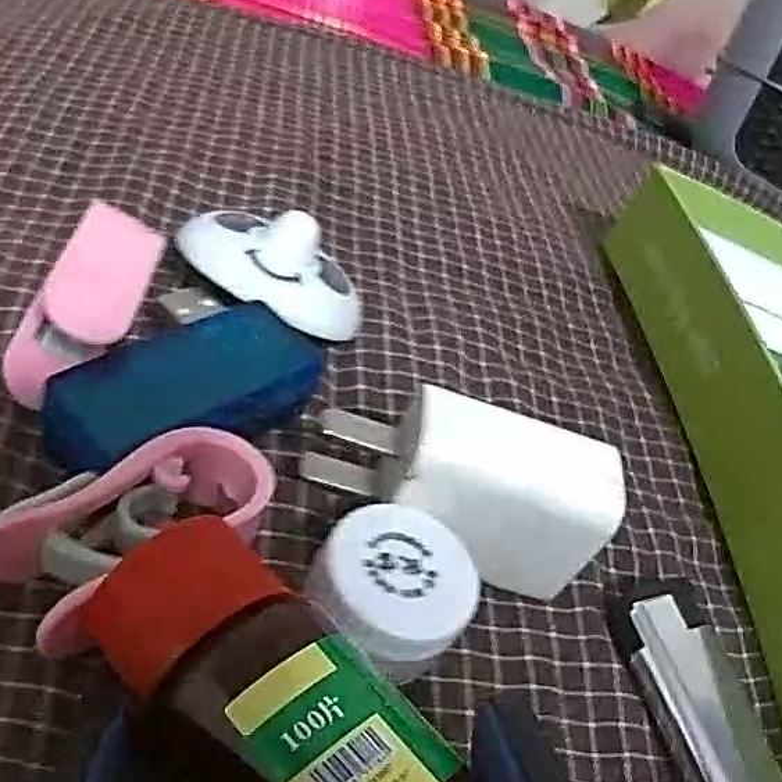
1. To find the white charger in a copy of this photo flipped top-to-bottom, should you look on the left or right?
Right.
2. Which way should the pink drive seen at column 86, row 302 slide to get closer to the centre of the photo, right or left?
Right.
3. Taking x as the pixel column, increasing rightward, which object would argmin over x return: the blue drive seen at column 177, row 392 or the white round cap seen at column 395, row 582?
The blue drive.
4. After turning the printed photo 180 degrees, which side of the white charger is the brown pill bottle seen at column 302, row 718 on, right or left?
Right.
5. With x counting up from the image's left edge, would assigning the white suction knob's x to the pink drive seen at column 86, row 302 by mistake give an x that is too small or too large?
Too large.
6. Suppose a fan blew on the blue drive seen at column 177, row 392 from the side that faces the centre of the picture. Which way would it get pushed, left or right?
Left.
